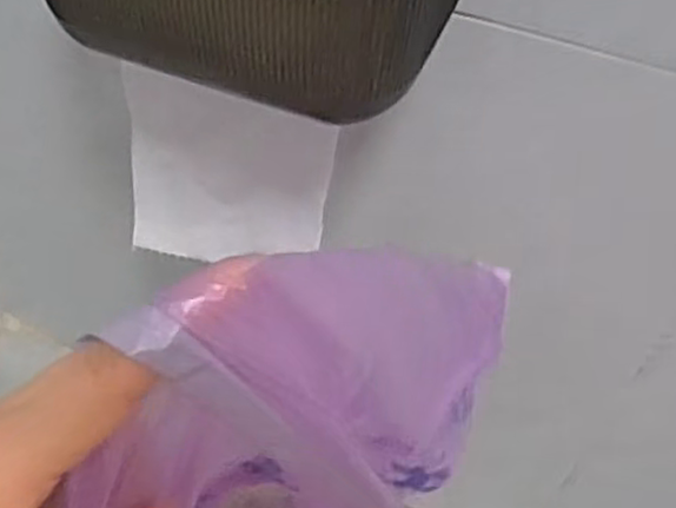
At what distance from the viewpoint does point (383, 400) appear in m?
0.299

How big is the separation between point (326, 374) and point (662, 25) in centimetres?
24.3

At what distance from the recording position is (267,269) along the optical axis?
0.214 m

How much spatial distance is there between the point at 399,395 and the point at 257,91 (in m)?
0.132

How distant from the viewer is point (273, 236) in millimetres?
487

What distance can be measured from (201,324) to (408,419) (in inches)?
6.03

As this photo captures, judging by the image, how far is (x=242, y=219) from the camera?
1.596 ft

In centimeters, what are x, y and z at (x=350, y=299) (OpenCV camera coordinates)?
(0.3, 1.4, 26.8)

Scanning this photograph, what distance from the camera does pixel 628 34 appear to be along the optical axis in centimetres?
39.7

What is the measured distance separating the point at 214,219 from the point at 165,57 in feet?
0.521

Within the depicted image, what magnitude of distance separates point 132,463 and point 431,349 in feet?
0.529

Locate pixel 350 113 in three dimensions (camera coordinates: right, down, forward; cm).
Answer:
(0.4, -5.7, 34.4)

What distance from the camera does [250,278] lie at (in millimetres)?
206

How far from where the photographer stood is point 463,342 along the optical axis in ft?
1.289

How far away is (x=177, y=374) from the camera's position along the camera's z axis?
19.9cm

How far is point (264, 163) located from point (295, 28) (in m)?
0.131

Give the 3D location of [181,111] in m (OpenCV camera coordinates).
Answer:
(-0.081, -0.074, 0.434)

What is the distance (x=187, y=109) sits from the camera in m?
0.432
